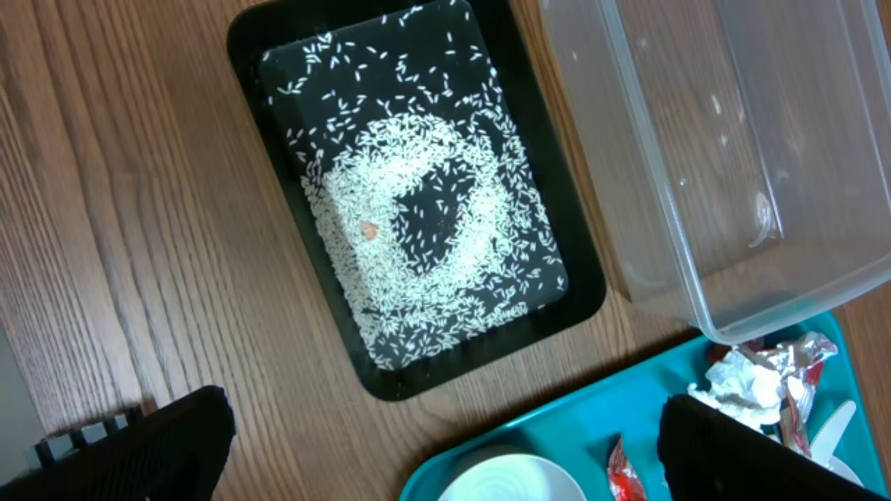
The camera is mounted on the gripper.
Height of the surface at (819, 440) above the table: 2.6 centimetres.
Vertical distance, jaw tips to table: 24.6 centimetres.
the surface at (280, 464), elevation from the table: 0.0 centimetres.
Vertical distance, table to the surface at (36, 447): 1.9 centimetres.
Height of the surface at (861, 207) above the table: 6.8 centimetres.
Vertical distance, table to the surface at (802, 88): 4.3 centimetres.
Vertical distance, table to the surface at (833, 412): 2.1 centimetres.
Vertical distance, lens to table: 33.9 centimetres.
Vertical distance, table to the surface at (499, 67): 0.0 centimetres.
